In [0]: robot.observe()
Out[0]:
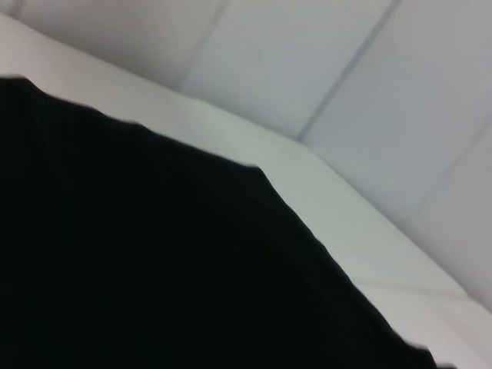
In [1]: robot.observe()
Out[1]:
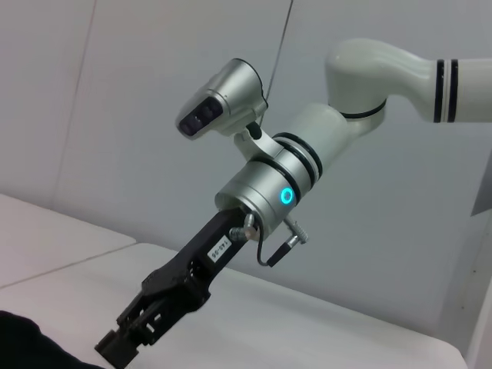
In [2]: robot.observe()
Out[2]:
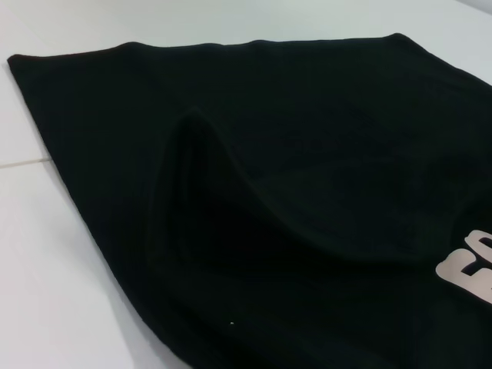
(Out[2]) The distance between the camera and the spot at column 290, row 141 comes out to 16 in.
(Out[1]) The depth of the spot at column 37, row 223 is 33 in.
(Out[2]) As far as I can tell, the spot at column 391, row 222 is 13 in from the camera.
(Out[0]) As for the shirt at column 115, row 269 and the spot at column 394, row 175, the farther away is the spot at column 394, row 175.
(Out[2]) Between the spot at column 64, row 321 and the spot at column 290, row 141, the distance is 10 in.
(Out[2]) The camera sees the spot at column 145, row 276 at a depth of 10 in.
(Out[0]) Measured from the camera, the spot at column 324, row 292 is 22 in away.
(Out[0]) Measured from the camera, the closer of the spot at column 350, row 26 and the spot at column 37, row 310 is the spot at column 37, row 310.
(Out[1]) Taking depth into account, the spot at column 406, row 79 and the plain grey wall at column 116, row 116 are 24 in apart.
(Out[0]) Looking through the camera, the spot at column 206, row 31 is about 40 in away.
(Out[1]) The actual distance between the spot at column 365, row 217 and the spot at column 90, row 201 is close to 21 in.
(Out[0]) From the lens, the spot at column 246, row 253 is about 21 in away.
